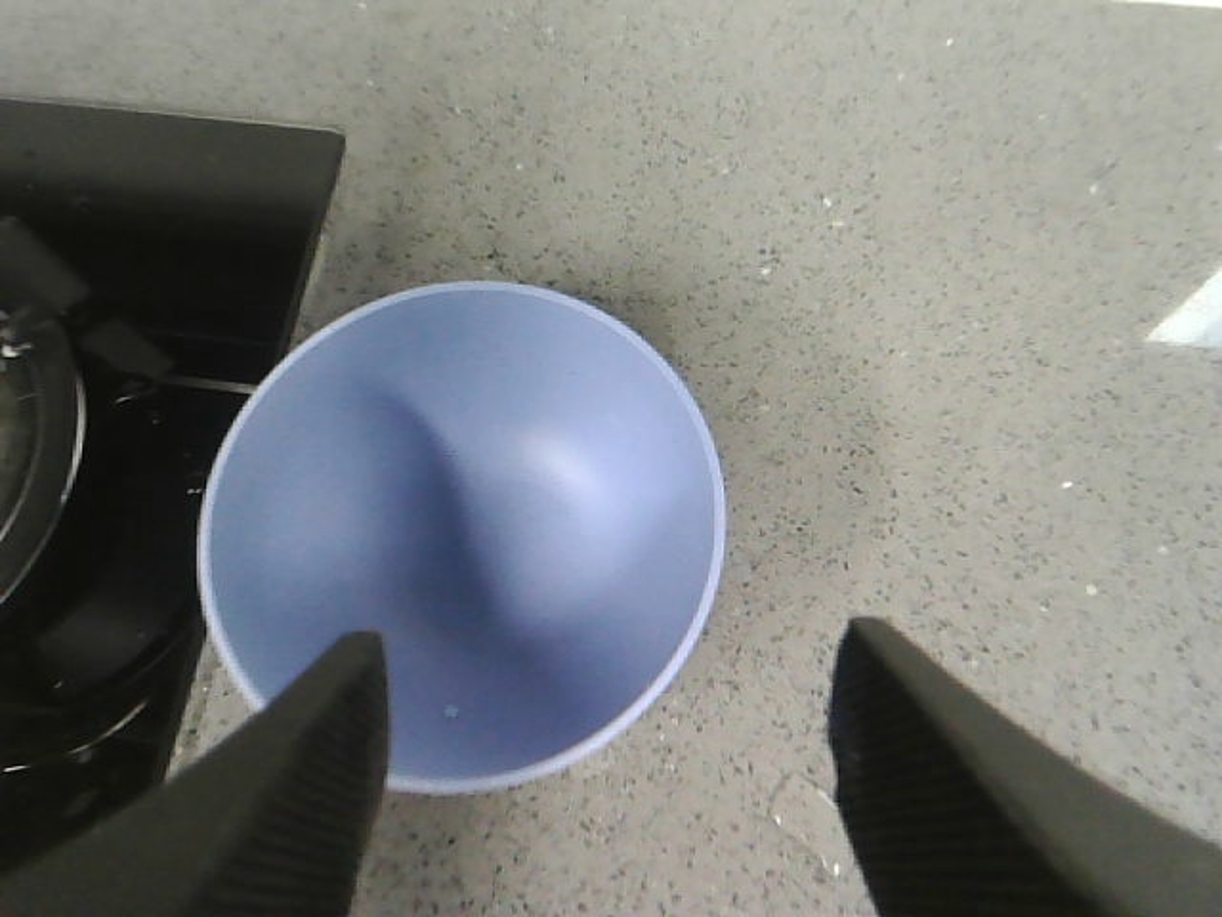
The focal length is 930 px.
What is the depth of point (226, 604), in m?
0.268
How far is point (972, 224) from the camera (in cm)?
37.9
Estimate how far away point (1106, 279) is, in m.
0.369
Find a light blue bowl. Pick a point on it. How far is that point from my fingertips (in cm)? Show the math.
Where the fingertips would meet: pixel (623, 692), depth ≈ 11.7 cm
Light blue bowl: pixel (472, 476), depth ≈ 33.5 cm
Ahead = object depth - fingertip depth = 33.5 - 11.7 = 21.8 cm
Right of the fingertips ≈ -5.3 cm
Down from the fingertips ≈ -1.8 cm
Total distance = √(ahead² + right² + down²) = √(21.8² + (-5.3)² + (-1.8)²) = 22.5 cm
